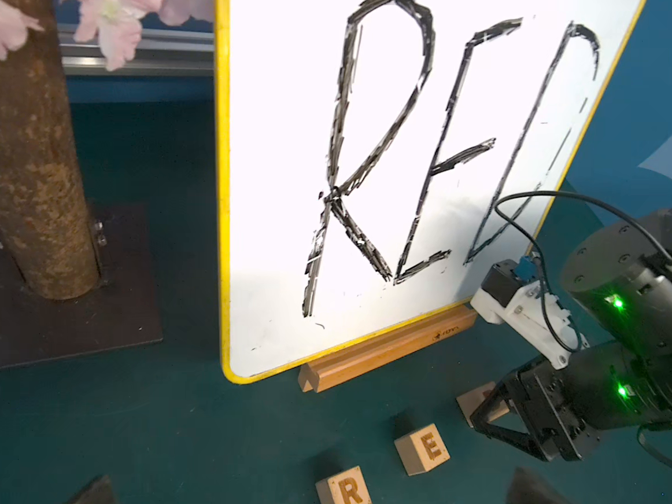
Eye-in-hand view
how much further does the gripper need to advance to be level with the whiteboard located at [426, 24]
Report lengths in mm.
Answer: Measured along the approach axis, the fingertips are short of the whiteboard located at [426, 24] by 182mm.
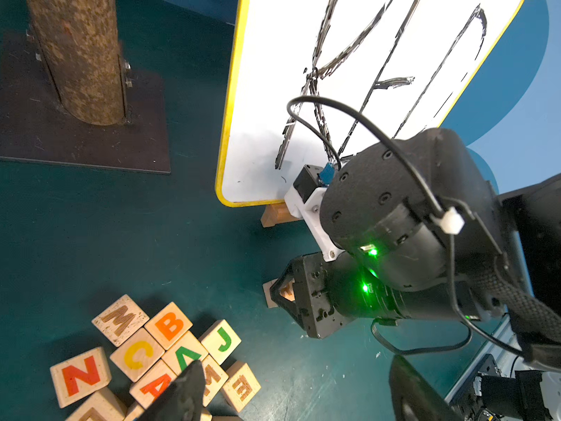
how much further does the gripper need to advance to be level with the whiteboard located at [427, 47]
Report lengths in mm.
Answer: Measured along the approach axis, the fingertips are short of the whiteboard located at [427, 47] by 244mm.
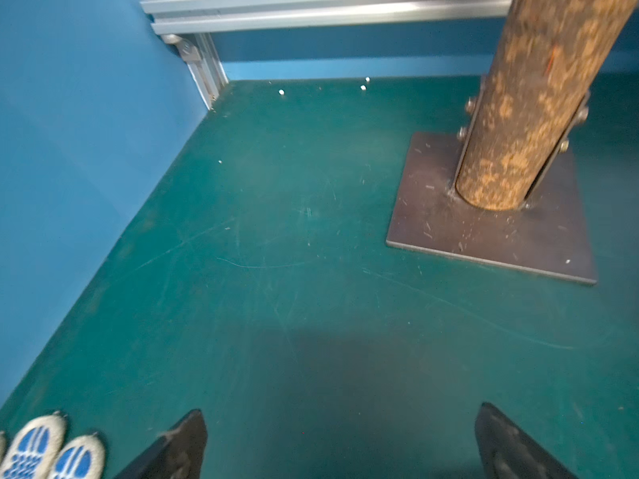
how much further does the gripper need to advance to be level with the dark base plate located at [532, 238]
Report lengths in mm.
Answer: Measured along the approach axis, the fingertips are short of the dark base plate located at [532, 238] by 120mm.
